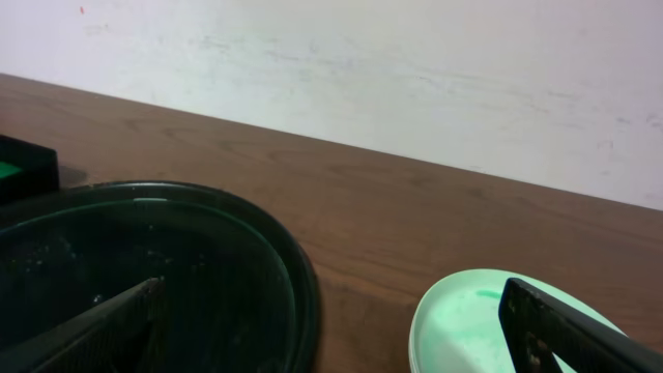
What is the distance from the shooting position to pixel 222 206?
39.4 cm

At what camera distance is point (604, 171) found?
52.6 cm

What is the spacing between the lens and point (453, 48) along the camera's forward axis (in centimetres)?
50.8

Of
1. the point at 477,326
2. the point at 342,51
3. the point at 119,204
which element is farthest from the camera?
the point at 342,51

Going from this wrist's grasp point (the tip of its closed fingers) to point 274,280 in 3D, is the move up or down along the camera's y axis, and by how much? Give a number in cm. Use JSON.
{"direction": "down", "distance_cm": 5.4}

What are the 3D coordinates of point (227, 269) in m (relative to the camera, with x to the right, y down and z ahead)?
(-0.097, 0.081, 0.321)

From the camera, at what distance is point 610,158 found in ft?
1.69

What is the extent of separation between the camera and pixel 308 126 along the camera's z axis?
629 millimetres

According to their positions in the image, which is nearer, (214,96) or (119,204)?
(119,204)

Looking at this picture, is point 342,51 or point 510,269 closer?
point 510,269

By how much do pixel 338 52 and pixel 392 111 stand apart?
0.13 m

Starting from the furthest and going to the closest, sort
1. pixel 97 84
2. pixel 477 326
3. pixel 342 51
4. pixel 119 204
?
pixel 97 84, pixel 342 51, pixel 119 204, pixel 477 326

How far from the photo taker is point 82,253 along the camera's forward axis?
1.052 ft

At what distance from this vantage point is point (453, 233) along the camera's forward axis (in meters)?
0.42

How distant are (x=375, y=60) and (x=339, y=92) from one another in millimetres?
81

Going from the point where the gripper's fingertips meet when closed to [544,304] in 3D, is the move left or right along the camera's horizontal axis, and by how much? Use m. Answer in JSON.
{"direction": "right", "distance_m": 0.049}

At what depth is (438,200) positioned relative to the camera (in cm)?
48.4

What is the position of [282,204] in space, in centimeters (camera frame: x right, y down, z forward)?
(-5.9, 2.5, 43.3)

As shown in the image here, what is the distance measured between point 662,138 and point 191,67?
78.2cm

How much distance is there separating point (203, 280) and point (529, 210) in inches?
17.61

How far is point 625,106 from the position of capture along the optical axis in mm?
481

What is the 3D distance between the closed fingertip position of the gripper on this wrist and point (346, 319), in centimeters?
21.3

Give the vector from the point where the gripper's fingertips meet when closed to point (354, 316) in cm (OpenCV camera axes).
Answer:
(2.3, 8.1, 20.0)

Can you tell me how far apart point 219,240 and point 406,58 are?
15.57 inches

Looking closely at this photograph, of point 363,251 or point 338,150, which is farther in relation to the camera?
point 338,150

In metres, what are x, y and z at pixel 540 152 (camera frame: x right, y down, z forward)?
(0.342, -0.052, 0.538)

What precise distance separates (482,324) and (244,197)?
303 millimetres
